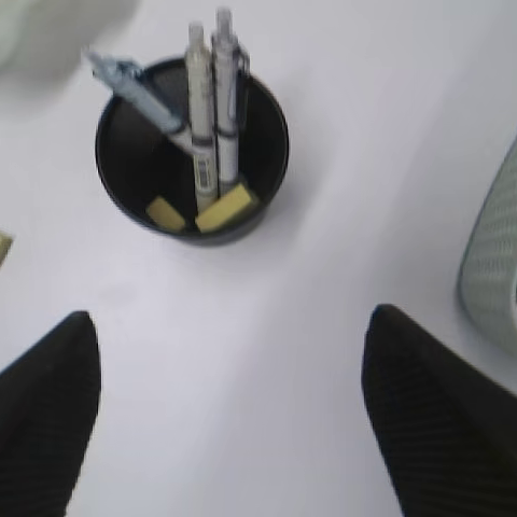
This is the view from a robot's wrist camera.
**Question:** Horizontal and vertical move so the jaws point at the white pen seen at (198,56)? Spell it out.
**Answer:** Eleven millimetres left and fifty-three millimetres up

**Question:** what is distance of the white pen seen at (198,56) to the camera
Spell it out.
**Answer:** Two hundred two millimetres

